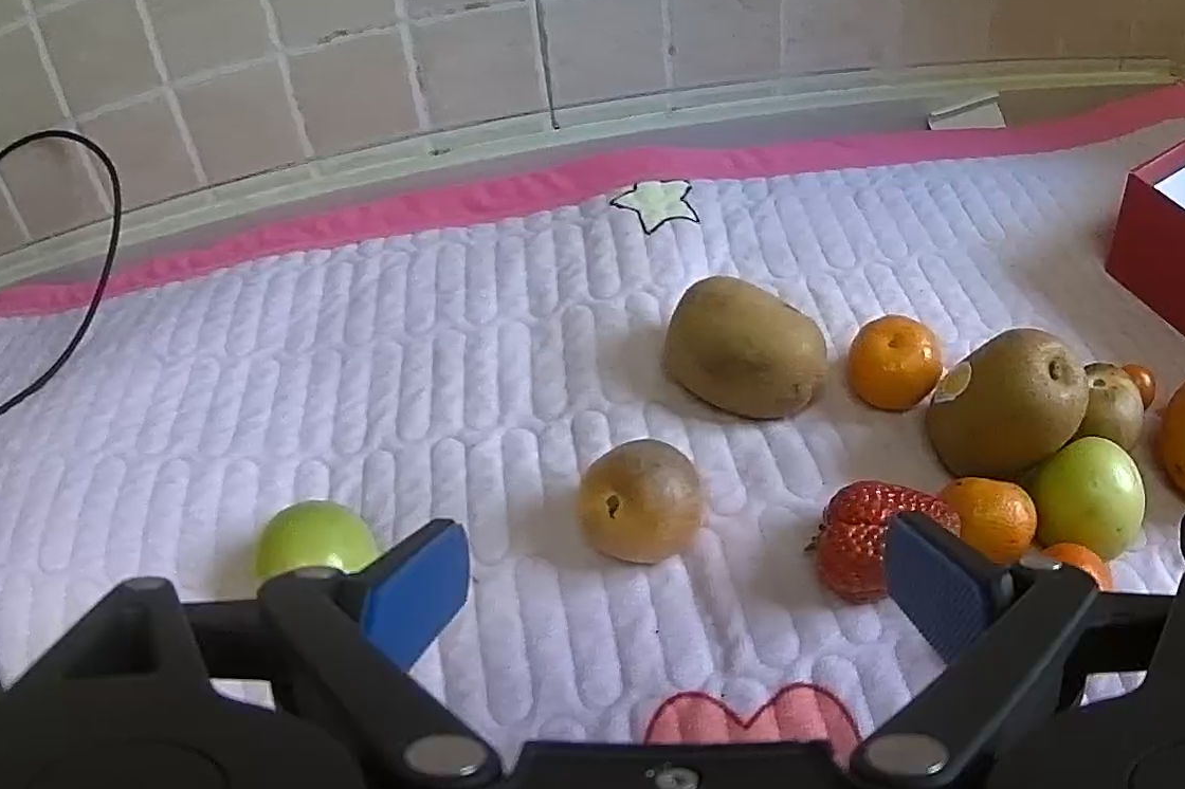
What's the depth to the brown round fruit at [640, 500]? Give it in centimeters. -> 26.6 centimeters.
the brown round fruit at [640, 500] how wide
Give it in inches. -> 1.8 inches.
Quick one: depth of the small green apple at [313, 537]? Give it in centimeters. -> 25.1 centimeters.
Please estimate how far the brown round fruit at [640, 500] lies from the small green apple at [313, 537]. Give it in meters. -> 0.118 meters.
